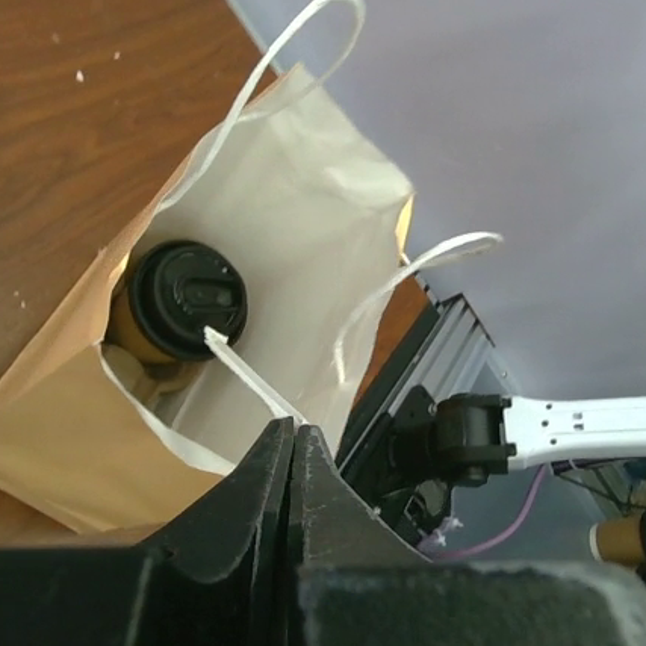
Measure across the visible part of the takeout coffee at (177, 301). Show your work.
Physical span ≈ 8.4 cm
Endpoints: (177, 241), (177, 360)
Span in the image = 360 − 241 = 119 px
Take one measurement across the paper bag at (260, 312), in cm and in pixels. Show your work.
Physical span ≈ 12.7 cm
Endpoints: (139, 216), (356, 388)
Span in the image = √((356 − 139)² + (388 − 216)²) = 277 px
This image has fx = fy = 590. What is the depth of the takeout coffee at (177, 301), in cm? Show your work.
Distance = focal length × physical span ÷ span in the image = 590 × 8.4 ÷ 119 = 41.6 cm
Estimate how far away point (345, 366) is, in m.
0.289
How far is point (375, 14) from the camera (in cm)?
71.9
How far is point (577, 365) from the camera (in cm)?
84.7
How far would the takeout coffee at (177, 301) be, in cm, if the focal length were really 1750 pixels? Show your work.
Distance = focal length × physical span ÷ span in the image = 1750 × 8.4 ÷ 119 = 123.5 cm
